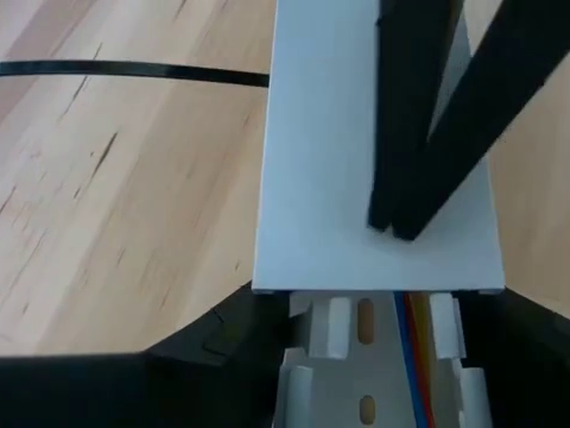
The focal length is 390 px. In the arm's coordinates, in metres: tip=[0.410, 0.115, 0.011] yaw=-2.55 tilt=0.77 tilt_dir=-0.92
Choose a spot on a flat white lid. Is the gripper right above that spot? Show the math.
Flat white lid: at (347, 178)
Going straight down, the gripper lands at: (373, 285)
Gap right in the image: about -0.006 m
Gap up in the image: about 0.018 m
Image right, in the arm's axes = (cos(yaw), sin(yaw)) = (cos(-2.55), sin(-2.55)) = (-0.830, -0.558)
Image up, in the arm's axes = (-sin(yaw), cos(yaw)) = (0.558, -0.830)
Move = gap right * image right + gap up * image up = -0.006 * (-0.830, -0.558) + 0.018 * (0.558, -0.830) = (0.015, -0.012) m
New position = tip + move = (0.410, 0.115) + (0.015, -0.012) = (0.425, 0.103) m
Distance to move = sqrt(0.015^2 + (-0.012)^2) = 0.019 m
Lined up (within 0.02 m)? 0.019 < 0.02, so yes
